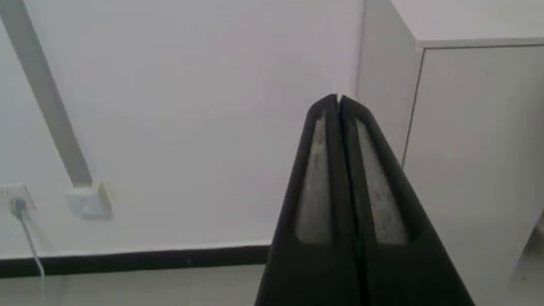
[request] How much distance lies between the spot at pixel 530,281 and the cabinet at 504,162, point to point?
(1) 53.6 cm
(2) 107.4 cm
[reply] (1) 53.6 cm
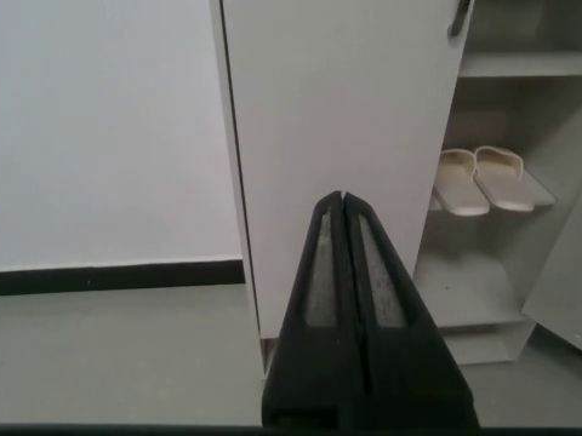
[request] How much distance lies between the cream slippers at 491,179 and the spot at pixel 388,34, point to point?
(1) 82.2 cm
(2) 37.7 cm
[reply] (2) 37.7 cm
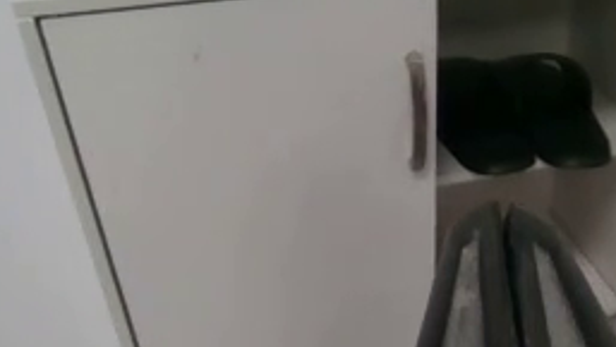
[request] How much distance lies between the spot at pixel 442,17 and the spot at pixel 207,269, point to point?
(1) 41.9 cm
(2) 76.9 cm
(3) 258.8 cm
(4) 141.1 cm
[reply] (1) 41.9 cm
